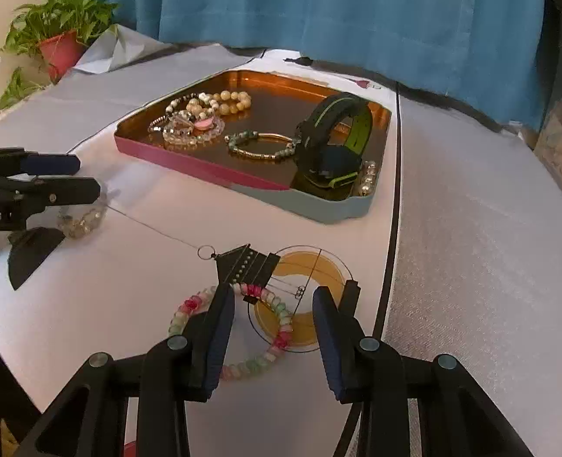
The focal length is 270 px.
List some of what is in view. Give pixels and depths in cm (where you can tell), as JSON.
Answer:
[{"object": "potted plant", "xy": [62, 28]}, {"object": "white counter", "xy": [132, 319], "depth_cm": 11.3}]

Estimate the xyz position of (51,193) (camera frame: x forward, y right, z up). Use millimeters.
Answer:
(122, -144, 21)

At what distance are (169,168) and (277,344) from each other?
6.26 inches

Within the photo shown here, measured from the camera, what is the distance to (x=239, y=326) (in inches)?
4.71

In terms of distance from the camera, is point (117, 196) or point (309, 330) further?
point (117, 196)

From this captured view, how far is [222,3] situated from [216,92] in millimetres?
383

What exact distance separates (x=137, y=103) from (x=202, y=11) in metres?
0.43

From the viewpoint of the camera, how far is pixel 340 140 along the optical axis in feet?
0.85

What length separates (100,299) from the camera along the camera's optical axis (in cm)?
11.8

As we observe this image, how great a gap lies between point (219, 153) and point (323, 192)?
97 mm

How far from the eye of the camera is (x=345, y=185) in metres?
0.20

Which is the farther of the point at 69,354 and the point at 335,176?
the point at 335,176

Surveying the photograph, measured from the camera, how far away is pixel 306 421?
91mm

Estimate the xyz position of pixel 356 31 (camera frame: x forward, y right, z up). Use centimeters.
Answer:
(40.0, 15.0, 37.7)

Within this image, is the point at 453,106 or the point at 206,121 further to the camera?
the point at 453,106

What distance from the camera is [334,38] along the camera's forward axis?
1.377 ft

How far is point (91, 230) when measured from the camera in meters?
0.15

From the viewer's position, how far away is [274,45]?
0.53m
